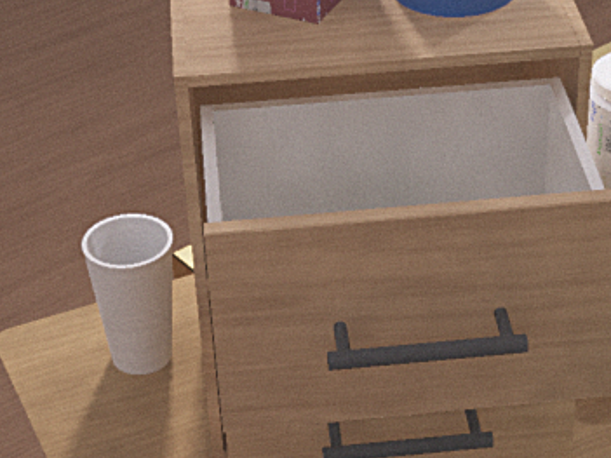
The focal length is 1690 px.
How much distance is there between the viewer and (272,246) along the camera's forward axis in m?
0.950

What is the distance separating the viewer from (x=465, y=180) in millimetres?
1149

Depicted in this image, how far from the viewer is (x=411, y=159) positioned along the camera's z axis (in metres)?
1.135

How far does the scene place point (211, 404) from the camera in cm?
122.2

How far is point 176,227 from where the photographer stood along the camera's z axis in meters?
2.711

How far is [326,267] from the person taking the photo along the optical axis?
962mm

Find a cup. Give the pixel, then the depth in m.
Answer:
[133,289], 1.279 m

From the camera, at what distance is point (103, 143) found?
2.920 meters
